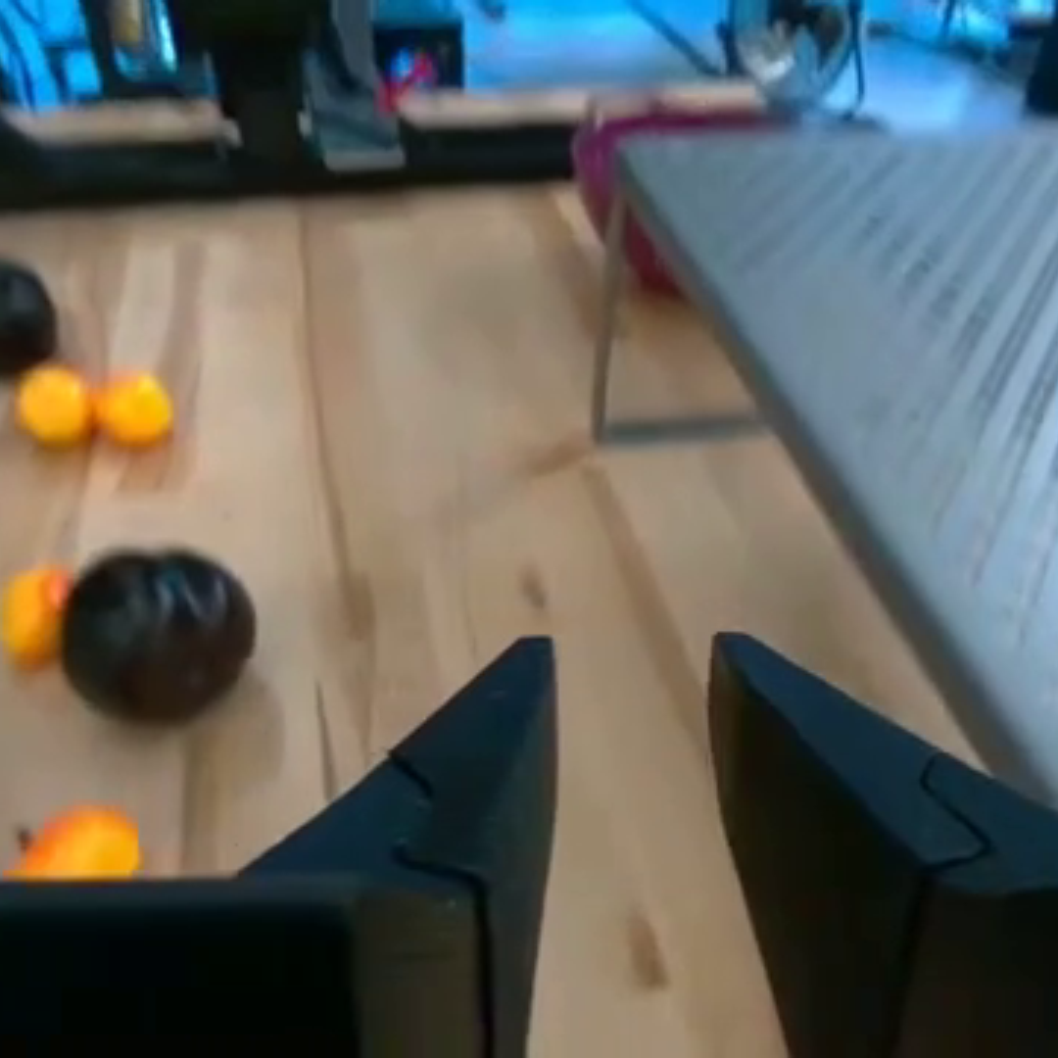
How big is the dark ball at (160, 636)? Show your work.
Real size ~ 5.6 cm
Edges: (63, 636), (254, 636)
Size in the image = 254 - 63 = 191 px
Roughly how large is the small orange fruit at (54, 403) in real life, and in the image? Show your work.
Real size ~ 3.5 cm
Edges: (54, 365), (54, 445)
Size in the image = 445 - 365 = 80 px
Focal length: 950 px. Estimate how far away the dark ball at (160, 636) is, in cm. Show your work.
Depth = focal length * real size / size in the image = 950 * 5.6 / 191 = 27.9 cm
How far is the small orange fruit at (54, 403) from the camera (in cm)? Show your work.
Depth = focal length * real size / size in the image = 950 * 3.5 / 80 = 41.6 cm
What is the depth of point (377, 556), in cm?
38.5
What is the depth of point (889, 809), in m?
0.065
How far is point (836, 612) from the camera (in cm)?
37.3
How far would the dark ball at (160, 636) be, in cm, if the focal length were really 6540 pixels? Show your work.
Depth = focal length * real size / size in the image = 6540 * 5.6 / 191 = 191.7 cm
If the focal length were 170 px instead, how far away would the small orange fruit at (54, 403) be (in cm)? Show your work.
Depth = focal length * real size / size in the image = 170 * 3.5 / 80 = 7.4 cm
